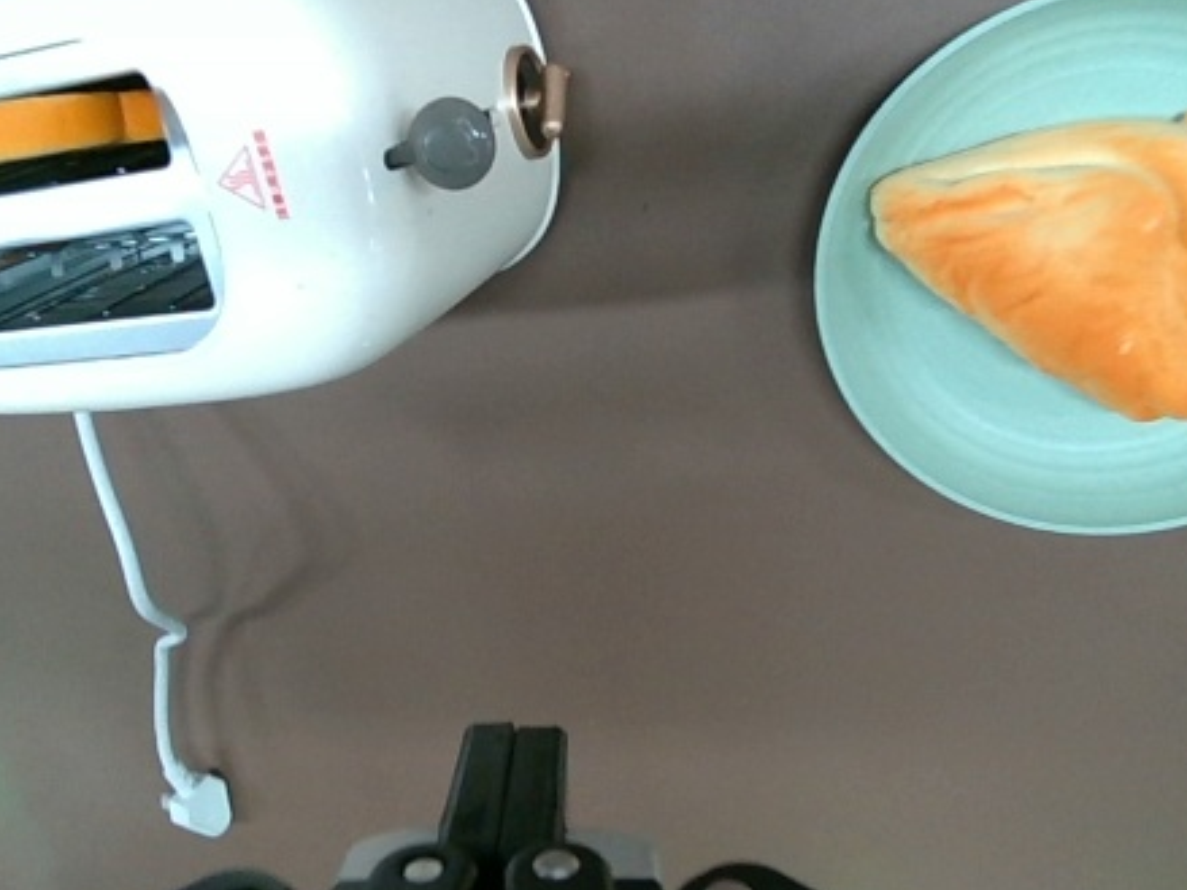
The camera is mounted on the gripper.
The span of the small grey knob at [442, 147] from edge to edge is 23 mm.
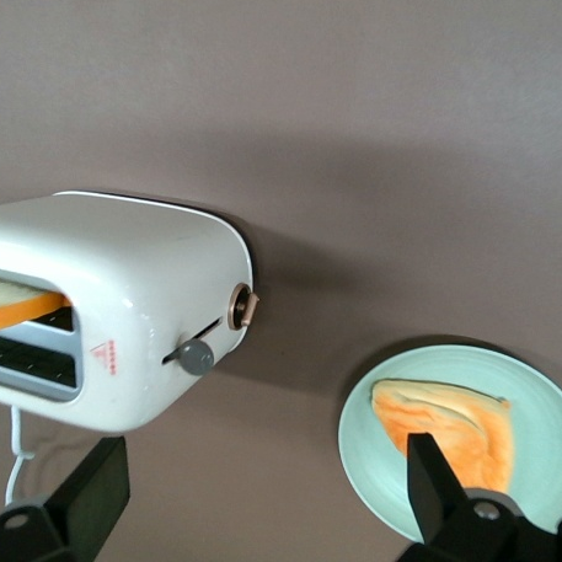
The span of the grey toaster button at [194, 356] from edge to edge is 22 mm.
